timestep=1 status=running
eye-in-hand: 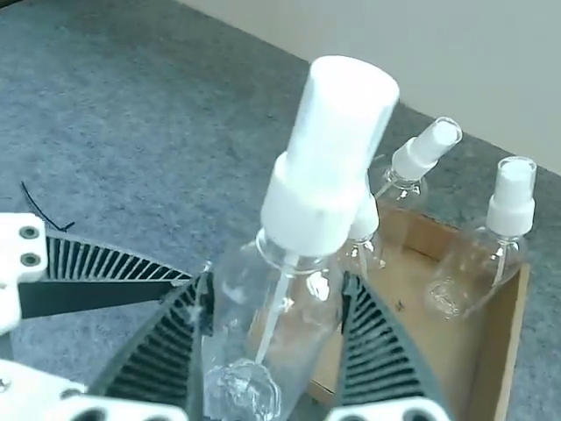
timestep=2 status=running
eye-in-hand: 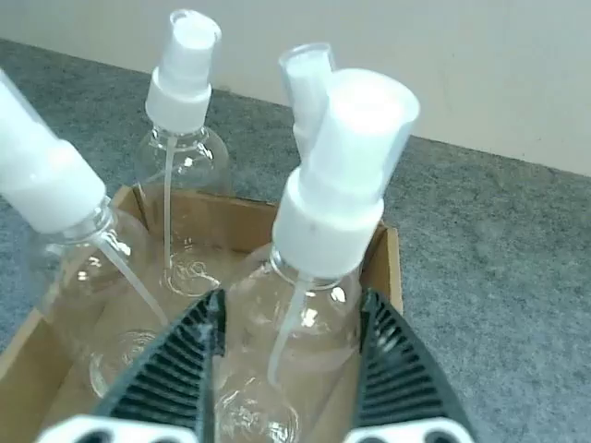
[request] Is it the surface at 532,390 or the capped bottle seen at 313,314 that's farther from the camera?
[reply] the surface at 532,390
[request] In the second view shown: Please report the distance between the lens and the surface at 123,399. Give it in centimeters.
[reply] about 7.6 cm
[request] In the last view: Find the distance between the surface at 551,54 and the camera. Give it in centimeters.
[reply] about 30.6 cm
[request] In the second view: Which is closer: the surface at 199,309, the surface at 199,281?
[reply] the surface at 199,309
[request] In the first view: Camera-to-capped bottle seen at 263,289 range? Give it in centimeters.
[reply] about 10.8 cm
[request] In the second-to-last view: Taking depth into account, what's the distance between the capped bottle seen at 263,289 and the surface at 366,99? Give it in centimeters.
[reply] about 5.7 cm
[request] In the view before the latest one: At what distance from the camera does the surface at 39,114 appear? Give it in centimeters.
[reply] about 41.0 cm
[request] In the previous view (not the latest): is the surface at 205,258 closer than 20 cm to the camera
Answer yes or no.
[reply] no
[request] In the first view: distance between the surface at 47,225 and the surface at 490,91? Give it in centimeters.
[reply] about 42.9 cm
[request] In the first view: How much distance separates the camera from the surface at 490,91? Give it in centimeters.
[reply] about 40.0 cm
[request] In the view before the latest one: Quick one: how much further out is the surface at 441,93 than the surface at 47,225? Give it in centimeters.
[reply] about 10.4 cm
